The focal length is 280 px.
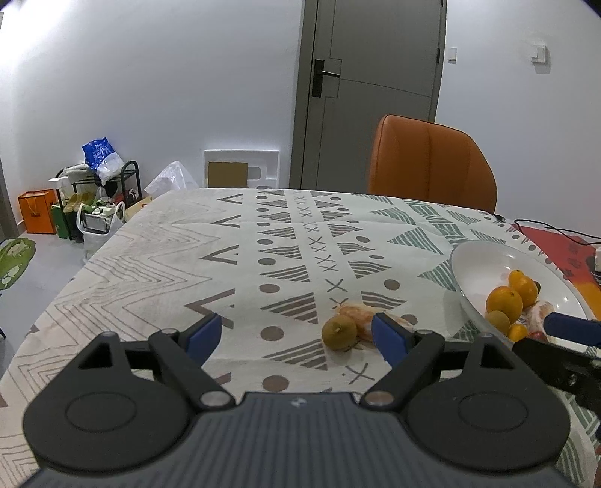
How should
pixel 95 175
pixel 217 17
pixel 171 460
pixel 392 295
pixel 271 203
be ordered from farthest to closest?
1. pixel 95 175
2. pixel 217 17
3. pixel 271 203
4. pixel 392 295
5. pixel 171 460

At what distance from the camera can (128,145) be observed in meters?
1.477

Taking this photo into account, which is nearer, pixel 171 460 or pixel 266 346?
pixel 171 460

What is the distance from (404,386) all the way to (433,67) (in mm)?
1929

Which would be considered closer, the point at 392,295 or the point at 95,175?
the point at 392,295

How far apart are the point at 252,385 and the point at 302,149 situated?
1587 mm

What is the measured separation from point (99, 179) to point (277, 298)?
1774 mm

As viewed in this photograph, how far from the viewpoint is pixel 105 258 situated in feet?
0.907

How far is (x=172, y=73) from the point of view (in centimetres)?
128.7

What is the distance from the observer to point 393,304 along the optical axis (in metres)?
0.258

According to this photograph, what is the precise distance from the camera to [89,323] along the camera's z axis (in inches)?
7.63

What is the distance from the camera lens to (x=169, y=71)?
4.192 ft

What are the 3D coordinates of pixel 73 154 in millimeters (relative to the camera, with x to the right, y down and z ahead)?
(-1602, -691, 1426)

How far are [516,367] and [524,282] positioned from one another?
26.3cm

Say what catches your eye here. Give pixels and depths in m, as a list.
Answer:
- white wall (169,75): 1.291 m
- grey door (371,75): 1.376 m
- patterned table (150,262): 0.280 m
- orange chair (431,161): 0.752 m

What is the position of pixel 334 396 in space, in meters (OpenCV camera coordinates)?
(0.009, 0.035, 0.060)

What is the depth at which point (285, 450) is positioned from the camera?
44mm

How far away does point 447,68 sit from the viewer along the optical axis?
4.142 feet
